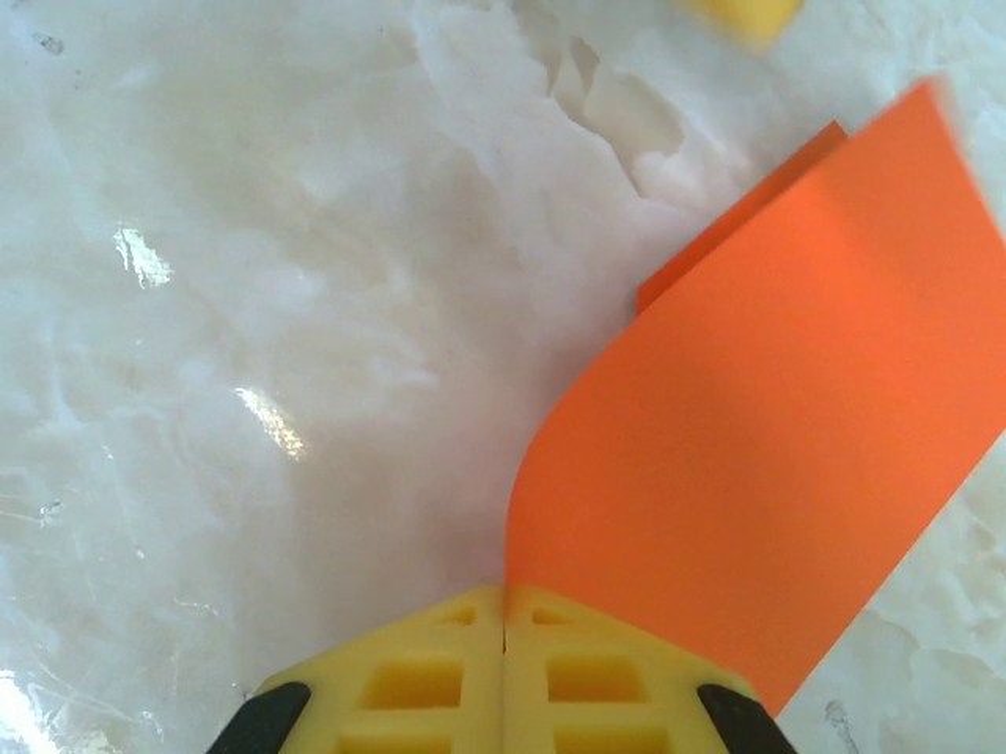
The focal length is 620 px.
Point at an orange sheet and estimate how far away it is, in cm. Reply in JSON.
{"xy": [748, 459], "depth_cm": 14.6}
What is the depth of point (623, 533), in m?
0.134
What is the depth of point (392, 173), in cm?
14.0
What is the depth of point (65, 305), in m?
0.116
